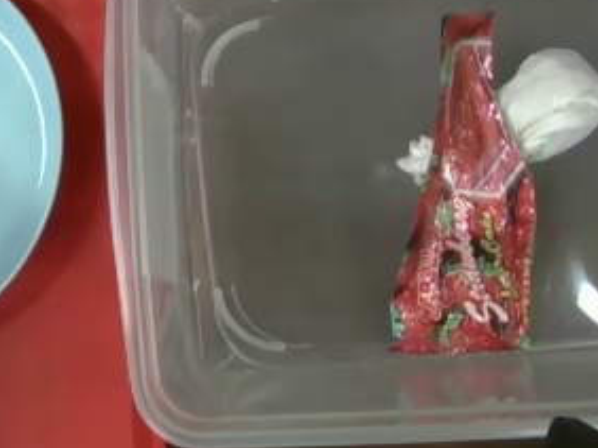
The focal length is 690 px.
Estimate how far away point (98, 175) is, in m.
0.309
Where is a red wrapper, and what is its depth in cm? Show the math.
Position in the image: (469, 219)
Edges: (458, 352), (478, 13)
Apparent span = √((478 - 458)² + (352 - 13)²) = 340 px
Physical span ≈ 13.2 cm
Depth = focal length × physical span / apparent span = 690 × 13.2 / 340 = 26.8 cm
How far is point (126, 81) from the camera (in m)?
0.211
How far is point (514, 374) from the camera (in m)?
0.265
